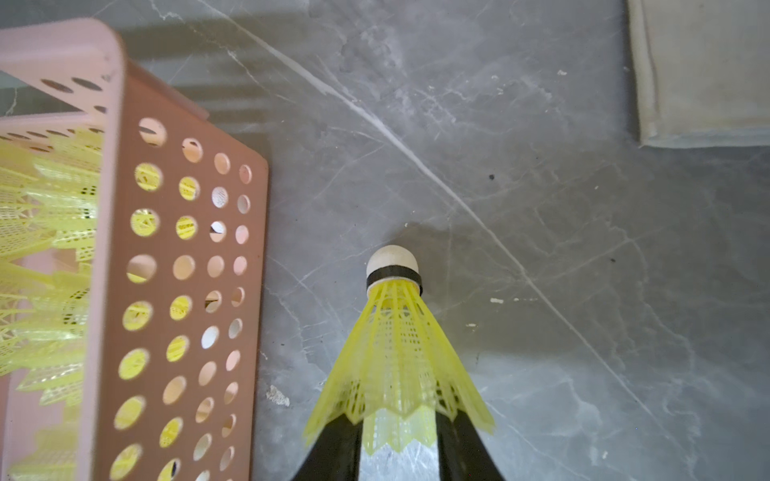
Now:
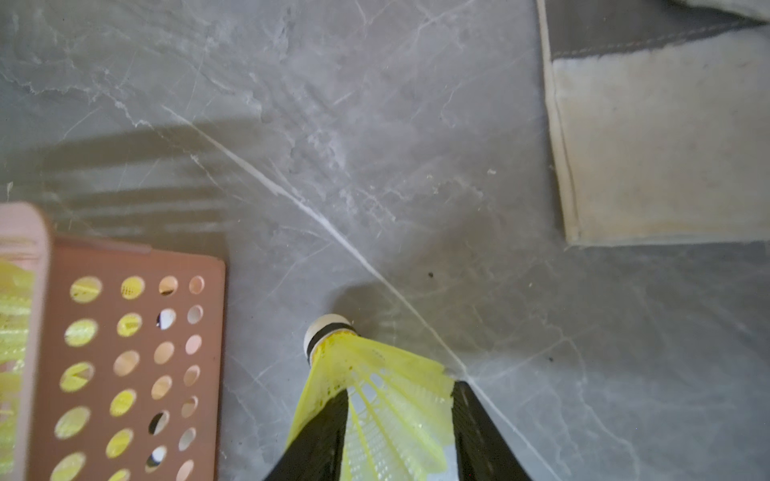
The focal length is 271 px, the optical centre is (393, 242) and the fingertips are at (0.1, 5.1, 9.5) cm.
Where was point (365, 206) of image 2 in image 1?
[423, 107]
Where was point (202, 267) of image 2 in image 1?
[249, 158]
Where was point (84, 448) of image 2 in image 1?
[152, 300]
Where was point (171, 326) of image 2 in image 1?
[224, 206]
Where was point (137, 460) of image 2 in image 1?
[195, 331]
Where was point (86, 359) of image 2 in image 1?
[152, 206]
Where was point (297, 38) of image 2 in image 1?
out of view
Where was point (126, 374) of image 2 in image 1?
[186, 238]
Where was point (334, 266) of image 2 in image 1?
[387, 169]
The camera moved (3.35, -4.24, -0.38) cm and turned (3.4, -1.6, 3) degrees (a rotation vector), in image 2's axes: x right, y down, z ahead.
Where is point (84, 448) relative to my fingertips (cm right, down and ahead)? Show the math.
Match in image 1: (152, 300)
Lens distortion: small, but non-square pixels can throw off triangulation
Depth: about 10.1 cm
Right of the camera: about -11.6 cm
Down from the camera: about 7.1 cm
Offset = (right, down, depth) - fingertips = (-11.6, 7.1, 10.1) - (0.1, 5.1, 9.5) = (-11.7, 2.0, 0.6) cm
Between the fingers? no
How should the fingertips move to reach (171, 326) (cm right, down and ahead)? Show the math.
Match in image 1: (224, 206)
Lens distortion: small, but non-square pixels can throw off triangulation
Depth: about 13.4 cm
Right of the camera: about -11.0 cm
Down from the camera: about 3.9 cm
Offset = (right, down, depth) - fingertips = (-11.0, 3.9, 13.4) - (0.1, 5.1, 9.5) = (-11.1, -1.2, 3.9) cm
Between the fingers? no
